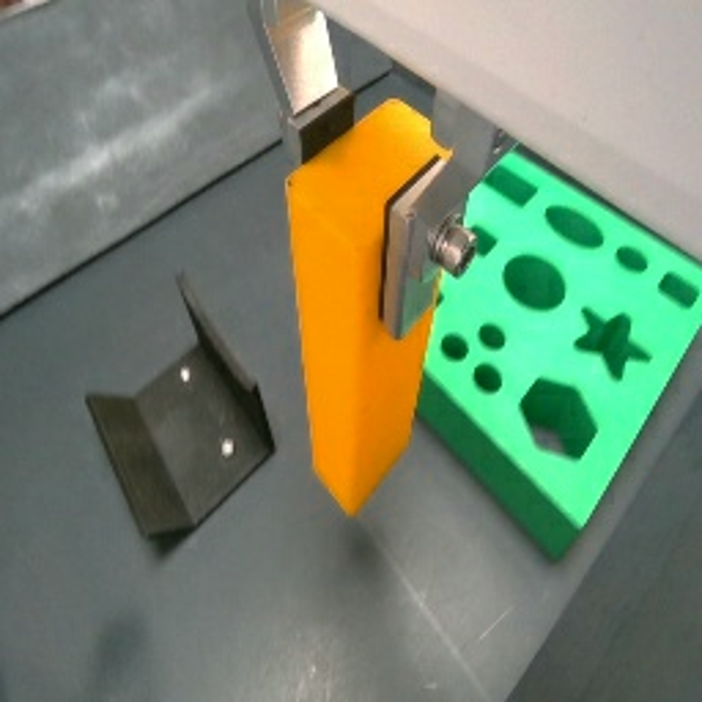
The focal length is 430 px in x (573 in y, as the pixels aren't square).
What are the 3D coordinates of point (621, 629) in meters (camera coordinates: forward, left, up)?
(0.253, -0.166, -0.125)

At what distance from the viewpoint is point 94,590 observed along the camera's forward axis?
31.4 centimetres

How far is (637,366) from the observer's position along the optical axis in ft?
1.051

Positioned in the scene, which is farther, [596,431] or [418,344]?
[596,431]

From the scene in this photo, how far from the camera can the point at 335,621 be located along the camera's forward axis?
29.6cm

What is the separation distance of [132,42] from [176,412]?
1.158ft

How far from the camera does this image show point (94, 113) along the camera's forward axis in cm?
48.2

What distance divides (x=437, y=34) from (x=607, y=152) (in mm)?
32

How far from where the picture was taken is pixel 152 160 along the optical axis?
50.6 cm

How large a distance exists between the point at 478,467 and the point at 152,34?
51.8 centimetres

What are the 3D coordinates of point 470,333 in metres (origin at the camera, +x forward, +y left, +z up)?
(0.344, -0.102, 0.011)

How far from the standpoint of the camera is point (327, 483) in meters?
0.253

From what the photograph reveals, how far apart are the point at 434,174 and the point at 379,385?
3.04 inches

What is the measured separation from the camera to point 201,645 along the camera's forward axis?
0.962ft

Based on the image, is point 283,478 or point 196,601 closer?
point 196,601

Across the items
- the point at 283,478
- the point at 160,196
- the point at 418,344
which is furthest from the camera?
the point at 160,196

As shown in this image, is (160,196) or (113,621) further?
(160,196)

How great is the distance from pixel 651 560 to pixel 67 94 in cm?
62.8

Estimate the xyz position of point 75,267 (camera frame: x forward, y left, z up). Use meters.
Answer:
(0.476, 0.300, 0.070)

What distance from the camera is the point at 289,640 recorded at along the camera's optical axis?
0.292 metres

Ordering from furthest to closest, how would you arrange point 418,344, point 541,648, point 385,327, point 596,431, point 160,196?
point 160,196 → point 596,431 → point 541,648 → point 418,344 → point 385,327

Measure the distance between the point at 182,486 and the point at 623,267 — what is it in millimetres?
418

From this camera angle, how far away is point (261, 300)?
443 millimetres
